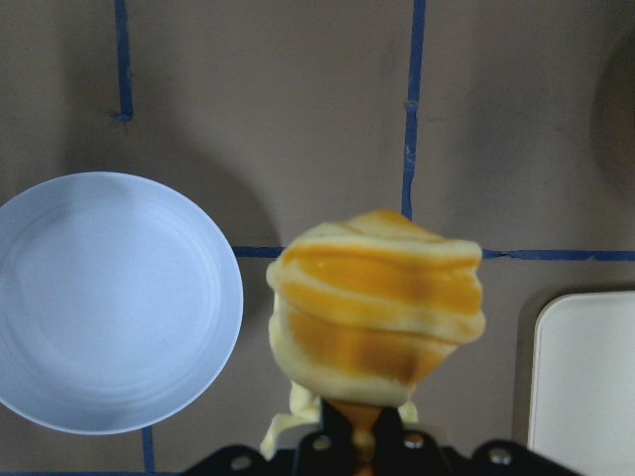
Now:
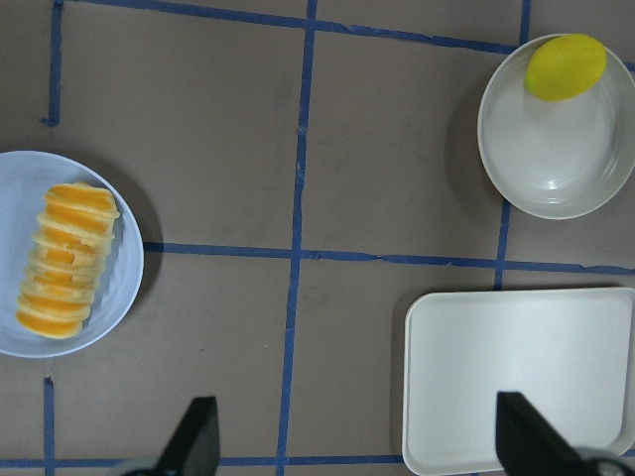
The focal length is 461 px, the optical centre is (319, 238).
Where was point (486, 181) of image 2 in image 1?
out of view
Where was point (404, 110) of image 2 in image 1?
[540, 71]
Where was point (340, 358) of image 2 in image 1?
[457, 368]
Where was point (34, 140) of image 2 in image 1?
[107, 137]
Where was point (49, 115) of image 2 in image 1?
[121, 108]
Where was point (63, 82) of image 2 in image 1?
[132, 68]
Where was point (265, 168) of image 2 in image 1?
[368, 154]
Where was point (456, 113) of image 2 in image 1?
[608, 70]
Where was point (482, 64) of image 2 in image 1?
out of view
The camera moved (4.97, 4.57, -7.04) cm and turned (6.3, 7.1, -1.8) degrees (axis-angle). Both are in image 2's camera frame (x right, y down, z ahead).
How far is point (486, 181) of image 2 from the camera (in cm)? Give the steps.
Match in image 1: out of view, so can't triangulate
Estimated depth ≈ 51.8 cm
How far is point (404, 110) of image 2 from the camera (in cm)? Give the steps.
Match in image 1: (540, 71)
Lens distortion: small
Without the rotation = (540, 71) rotated by (-6.3, -7.1, 1.8) degrees = (472, 139)
Shift in x = 472 - 404 = 68 px
Pixels from centre = 472 - 319 = 153 px
Depth = (focal length · move right - pixels from centre · move ahead) / shift = (461 · 4.97 - 153 · (-7.04)) / 68 = (2291.17 - (-1077.12)) / 68 = 3368.29 / 68 = 49.5 cm
